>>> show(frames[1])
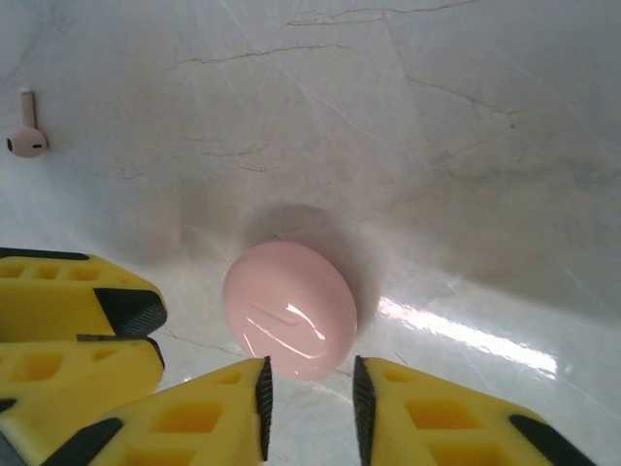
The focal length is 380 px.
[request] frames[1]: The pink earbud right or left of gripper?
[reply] left
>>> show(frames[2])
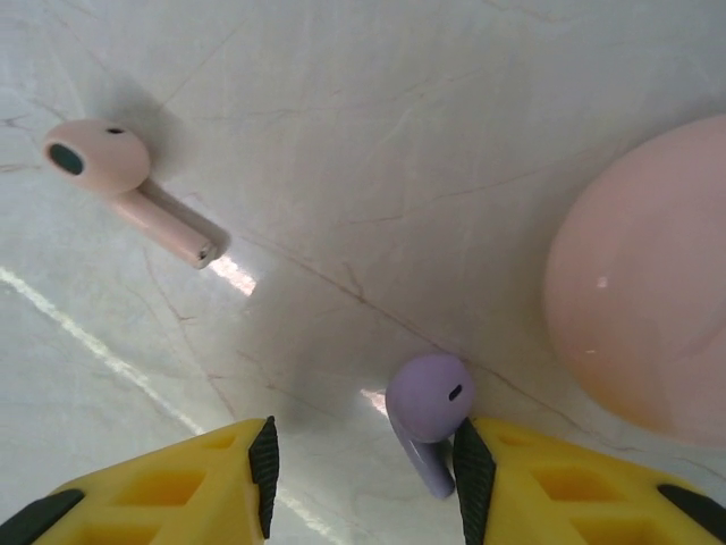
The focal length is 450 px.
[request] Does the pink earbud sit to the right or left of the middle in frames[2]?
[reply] left
